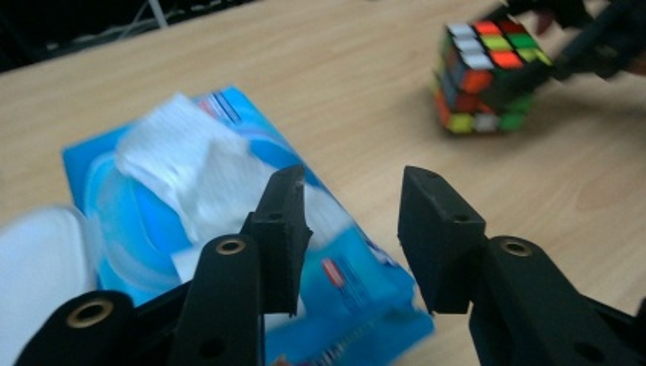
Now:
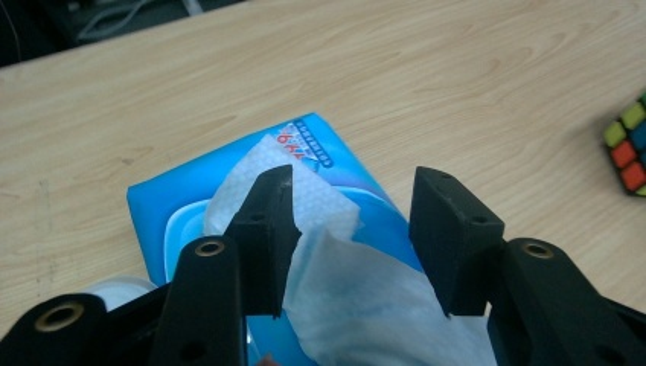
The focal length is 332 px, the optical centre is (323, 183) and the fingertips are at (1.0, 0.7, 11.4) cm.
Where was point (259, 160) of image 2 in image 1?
[172, 114]
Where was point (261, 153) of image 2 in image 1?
[174, 108]
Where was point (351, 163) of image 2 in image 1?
[257, 119]
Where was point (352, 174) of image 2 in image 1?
[257, 126]
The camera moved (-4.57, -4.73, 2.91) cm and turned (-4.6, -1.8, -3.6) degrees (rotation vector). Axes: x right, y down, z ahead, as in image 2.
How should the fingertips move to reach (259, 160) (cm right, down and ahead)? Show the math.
In image 1: (172, 114)
Lens distortion: small
Corrected for the turn = (172, 114) rotated by (4.6, 1.8, 3.6) degrees = (187, 78)
Parallax in y = 78 - 160 = -82 px
Pixels from centre = 78 - 183 = -105 px
Depth = (focal length * move down - pixels from centre * move ahead) / parallax = (332 * (-4.73) - (-105) * 2.91) / (-82) = (-1570.36 - (-305.55)) / (-82) = -1264.81 / (-82) = 15.4 cm
Right of the camera = (x - centre x) * depth / focal length = (259 - 323) * 15.4 / 332 = -3.0 cm
Down from the camera = (y - centre y) * depth / focal length = (160 - 183) * 15.4 / 332 = -1.1 cm
Offset = (right, down, depth) - fingertips = (-3.0, -1.1, 15.4) - (1.0, 0.7, 11.4) = (-4.0, -1.8, 4.0) cm
If I closed now, would that point be between the fingertips? no
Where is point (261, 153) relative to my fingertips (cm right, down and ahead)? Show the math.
In image 1: (174, 108)
Lens distortion: small
Corrected for the turn = (174, 108) rotated by (4.6, 1.8, 3.6) degrees = (189, 72)
Parallax in y = 72 - 153 = -81 px
Pixels from centre = 72 - 183 = -111 px
Depth = (focal length * move down - pixels from centre * move ahead) / parallax = (332 * (-4.73) - (-111) * 2.91) / (-81) = (-1570.36 - (-323.01)) / (-81) = -1247.35 / (-81) = 15.4 cm
Right of the camera = (x - centre x) * depth / focal length = (261 - 323) * 15.4 / 332 = -2.9 cm
Down from the camera = (y - centre y) * depth / focal length = (153 - 183) * 15.4 / 332 = -1.4 cm
Offset = (right, down, depth) - fingertips = (-2.9, -1.4, 15.4) - (1.0, 0.7, 11.4) = (-3.9, -2.1, 4.0) cm
If I closed now, would that point be between the fingertips? no
